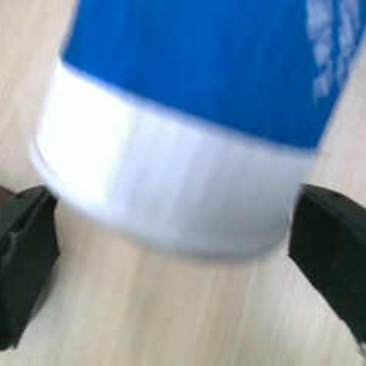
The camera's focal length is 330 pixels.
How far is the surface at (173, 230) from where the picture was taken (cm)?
6.2 centimeters
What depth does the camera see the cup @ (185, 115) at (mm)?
58 millimeters
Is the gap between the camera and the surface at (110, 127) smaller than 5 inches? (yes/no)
yes
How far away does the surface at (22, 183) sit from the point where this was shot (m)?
0.203 meters
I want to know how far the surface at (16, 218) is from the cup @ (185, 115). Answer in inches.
1.9 inches
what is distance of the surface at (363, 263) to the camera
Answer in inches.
2.6 inches
